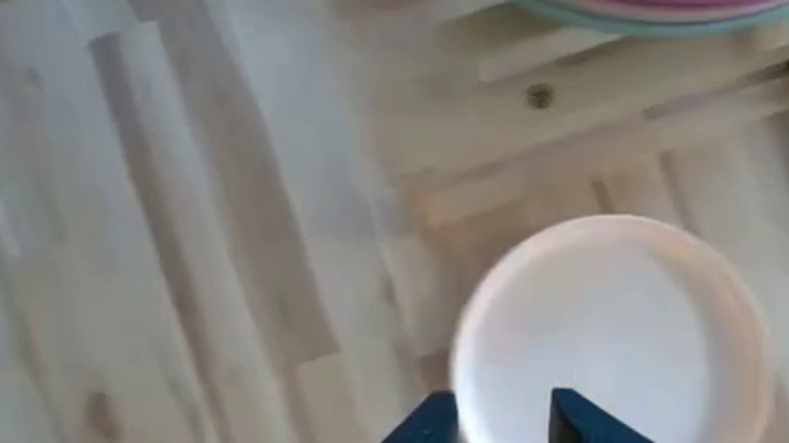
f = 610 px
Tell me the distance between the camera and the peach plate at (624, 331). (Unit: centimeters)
37.5
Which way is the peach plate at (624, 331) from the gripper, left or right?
right
